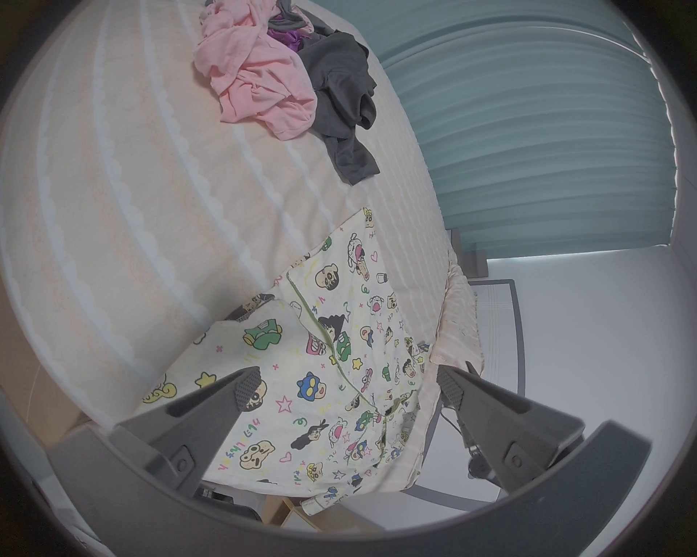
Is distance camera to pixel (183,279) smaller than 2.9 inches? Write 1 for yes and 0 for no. 0
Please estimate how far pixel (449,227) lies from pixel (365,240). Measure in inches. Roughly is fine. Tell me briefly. From pixel (449,227) to pixel (365,240) it is 58 inches.
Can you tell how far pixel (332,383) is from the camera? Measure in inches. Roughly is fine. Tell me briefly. Pixel (332,383) lies at roughly 11 inches from the camera.
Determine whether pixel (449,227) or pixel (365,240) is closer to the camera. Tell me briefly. Out of pixel (449,227) and pixel (365,240), closest to the camera is pixel (365,240).
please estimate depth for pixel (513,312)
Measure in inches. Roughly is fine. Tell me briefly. Pixel (513,312) lies at roughly 39 inches from the camera.
